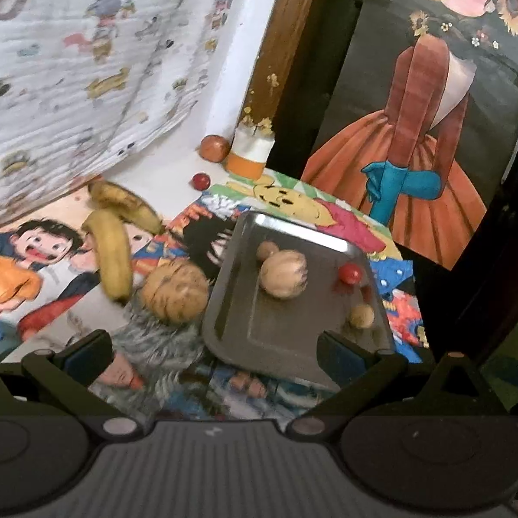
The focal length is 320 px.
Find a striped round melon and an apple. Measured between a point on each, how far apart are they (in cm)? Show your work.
Striped round melon: at (283, 274), depth ≈ 32.7 cm
Apple: at (214, 148), depth ≈ 67.7 cm
Difference across the image ≈ 26.1 cm
Depth difference = 67.7 − 32.7 = 35.0 cm
Total distance = √(difference across the image² + depth difference²) = √(26.1² + 35.0²) = 43.7 cm
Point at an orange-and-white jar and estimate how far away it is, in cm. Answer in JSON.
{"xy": [252, 152], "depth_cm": 62.5}
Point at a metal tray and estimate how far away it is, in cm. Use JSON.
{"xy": [254, 336], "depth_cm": 29.0}
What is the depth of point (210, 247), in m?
0.40
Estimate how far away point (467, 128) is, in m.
0.67
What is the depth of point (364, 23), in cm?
65.4
